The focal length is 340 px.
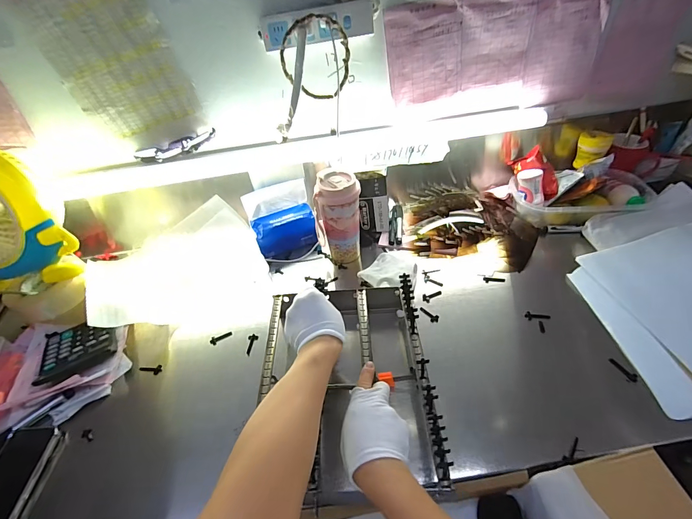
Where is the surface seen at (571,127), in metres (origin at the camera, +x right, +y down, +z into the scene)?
(0.535, -0.313, 0.798)

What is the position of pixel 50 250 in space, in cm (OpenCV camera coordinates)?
(-52.5, -1.6, 59.9)

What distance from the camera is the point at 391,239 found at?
0.76 meters

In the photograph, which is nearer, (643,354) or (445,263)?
(643,354)

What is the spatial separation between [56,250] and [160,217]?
0.952ft

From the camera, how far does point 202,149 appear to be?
697 millimetres

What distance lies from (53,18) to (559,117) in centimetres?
97.2

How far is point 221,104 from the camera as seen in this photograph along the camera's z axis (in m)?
0.66

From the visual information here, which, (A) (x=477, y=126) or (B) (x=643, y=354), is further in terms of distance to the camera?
(A) (x=477, y=126)

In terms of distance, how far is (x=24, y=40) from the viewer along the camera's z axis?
1.861ft

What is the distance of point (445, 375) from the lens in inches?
21.70

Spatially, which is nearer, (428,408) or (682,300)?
(428,408)

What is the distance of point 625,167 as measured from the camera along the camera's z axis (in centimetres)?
81.0

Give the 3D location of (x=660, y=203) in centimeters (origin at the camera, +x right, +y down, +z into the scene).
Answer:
(63.7, -11.4, 68.3)

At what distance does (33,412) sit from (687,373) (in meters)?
0.97

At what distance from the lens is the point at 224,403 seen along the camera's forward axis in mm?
579

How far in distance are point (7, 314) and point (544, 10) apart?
121.9 centimetres

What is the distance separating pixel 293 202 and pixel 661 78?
32.78 inches

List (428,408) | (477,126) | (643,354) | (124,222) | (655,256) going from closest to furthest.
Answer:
(428,408), (643,354), (655,256), (477,126), (124,222)

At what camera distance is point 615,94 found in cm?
72.9

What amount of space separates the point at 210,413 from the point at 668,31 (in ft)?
3.73

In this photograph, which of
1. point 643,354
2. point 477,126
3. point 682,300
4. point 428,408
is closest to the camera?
point 428,408

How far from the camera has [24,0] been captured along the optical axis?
535mm
